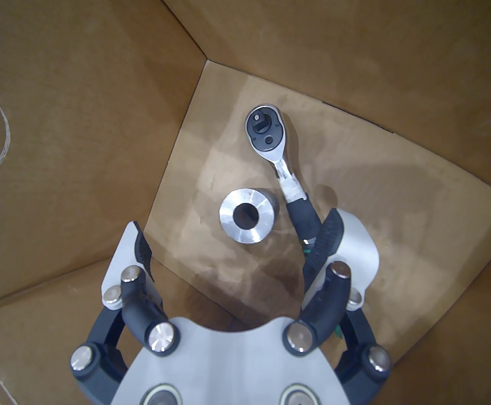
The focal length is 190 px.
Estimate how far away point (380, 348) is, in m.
0.065
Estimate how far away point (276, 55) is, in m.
0.113
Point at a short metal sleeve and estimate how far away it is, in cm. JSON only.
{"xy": [247, 220], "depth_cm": 13.5}
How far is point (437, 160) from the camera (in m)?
0.124
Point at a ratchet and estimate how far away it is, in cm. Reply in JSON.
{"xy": [274, 153], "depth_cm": 14.0}
